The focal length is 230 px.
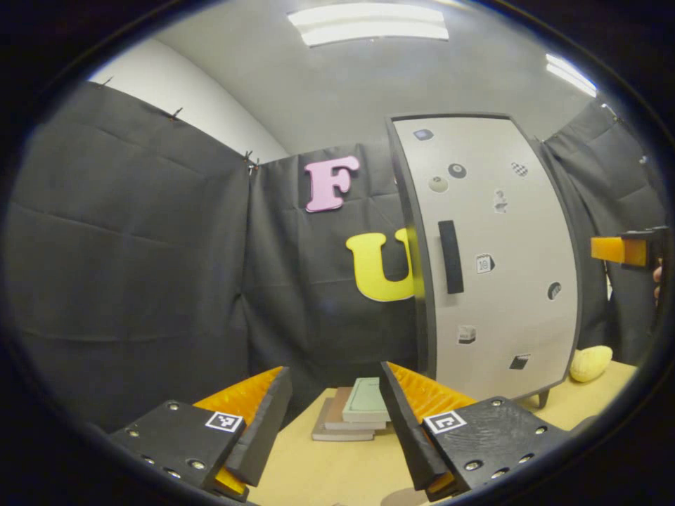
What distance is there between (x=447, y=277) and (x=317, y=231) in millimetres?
749

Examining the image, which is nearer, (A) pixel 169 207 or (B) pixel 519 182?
(B) pixel 519 182

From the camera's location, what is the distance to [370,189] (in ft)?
3.45

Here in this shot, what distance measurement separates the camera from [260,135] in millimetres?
2195

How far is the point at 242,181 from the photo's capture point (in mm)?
1196

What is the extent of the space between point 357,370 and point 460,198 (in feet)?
2.69

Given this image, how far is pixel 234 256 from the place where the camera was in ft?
3.36

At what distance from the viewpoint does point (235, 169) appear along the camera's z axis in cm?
115.7

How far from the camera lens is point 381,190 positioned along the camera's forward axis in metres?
1.03

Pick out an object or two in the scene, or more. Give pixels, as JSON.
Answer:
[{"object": "wooden table", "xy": [344, 471]}]

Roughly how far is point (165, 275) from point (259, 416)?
0.82 metres

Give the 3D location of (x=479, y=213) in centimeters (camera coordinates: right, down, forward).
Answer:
(28.5, -8.9, 37.9)

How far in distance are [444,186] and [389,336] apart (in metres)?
0.67

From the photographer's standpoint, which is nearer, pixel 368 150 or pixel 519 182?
pixel 519 182

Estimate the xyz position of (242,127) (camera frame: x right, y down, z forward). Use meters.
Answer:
(-0.982, -1.478, 1.833)

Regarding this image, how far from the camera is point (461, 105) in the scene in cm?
179.0

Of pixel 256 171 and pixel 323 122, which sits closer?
pixel 256 171

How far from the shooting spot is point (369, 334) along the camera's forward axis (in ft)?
2.78
